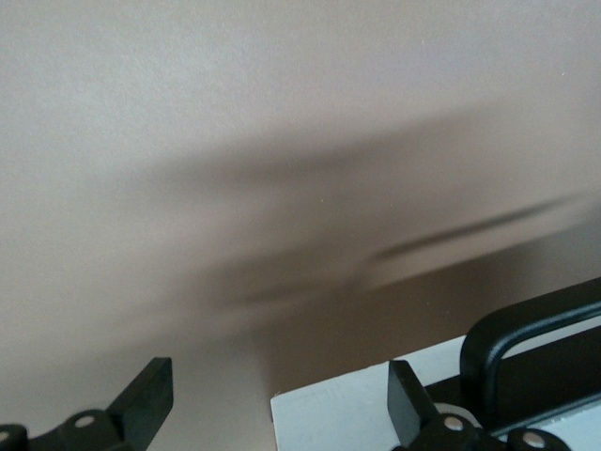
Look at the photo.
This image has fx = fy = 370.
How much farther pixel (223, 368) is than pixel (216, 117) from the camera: 0.050 meters.
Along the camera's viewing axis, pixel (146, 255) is 0.237 meters out.
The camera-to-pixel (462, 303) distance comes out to 0.306 meters.
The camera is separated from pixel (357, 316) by 0.286 meters.
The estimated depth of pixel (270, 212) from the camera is 0.247 meters.
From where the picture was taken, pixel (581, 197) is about 0.302 meters away.
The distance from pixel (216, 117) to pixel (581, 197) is 0.300 meters.
